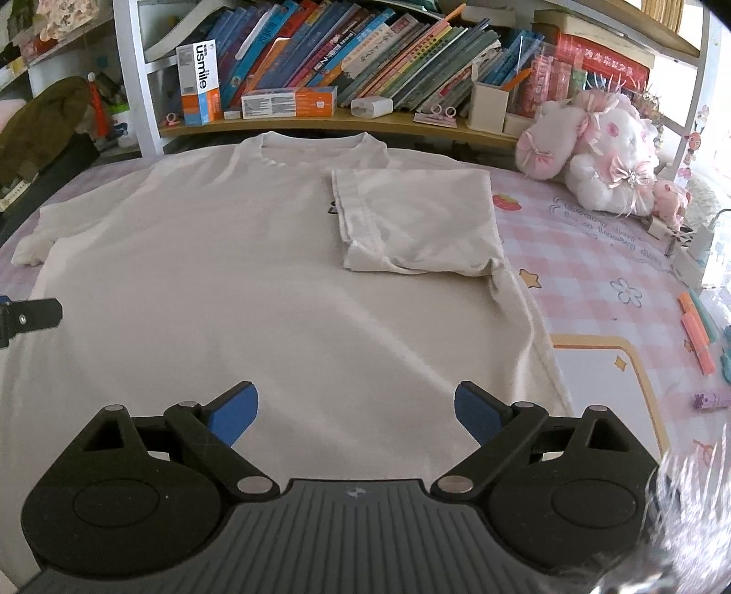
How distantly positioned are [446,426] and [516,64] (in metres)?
0.531

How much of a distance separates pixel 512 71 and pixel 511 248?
13.34 inches

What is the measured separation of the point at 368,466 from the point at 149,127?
600mm

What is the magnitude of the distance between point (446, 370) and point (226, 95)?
563 millimetres

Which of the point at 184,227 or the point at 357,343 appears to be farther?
the point at 184,227

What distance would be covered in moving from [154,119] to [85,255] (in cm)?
31.1

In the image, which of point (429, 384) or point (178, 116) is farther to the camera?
point (178, 116)

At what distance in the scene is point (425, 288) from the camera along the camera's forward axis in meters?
0.261

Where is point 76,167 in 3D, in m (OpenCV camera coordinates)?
(-0.558, -0.277, 0.475)

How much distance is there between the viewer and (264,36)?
0.410 meters

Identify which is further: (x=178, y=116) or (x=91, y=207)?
(x=178, y=116)

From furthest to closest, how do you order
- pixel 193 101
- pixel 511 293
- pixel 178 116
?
pixel 178 116, pixel 193 101, pixel 511 293

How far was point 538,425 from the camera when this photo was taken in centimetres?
7.3

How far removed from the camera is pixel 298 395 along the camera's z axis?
196 millimetres

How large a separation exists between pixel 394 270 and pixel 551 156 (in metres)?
0.318

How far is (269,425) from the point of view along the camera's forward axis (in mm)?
182

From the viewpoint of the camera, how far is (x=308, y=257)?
283 millimetres

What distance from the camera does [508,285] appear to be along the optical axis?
0.238 meters

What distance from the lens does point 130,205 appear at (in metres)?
0.364

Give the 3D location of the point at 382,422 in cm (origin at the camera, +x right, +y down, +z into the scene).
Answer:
(1.6, 6.6, 18.5)

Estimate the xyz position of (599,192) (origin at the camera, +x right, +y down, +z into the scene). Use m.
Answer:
(0.315, -0.144, 0.337)

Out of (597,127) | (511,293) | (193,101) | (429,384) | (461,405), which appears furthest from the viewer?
(193,101)

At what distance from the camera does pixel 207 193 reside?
1.212 feet
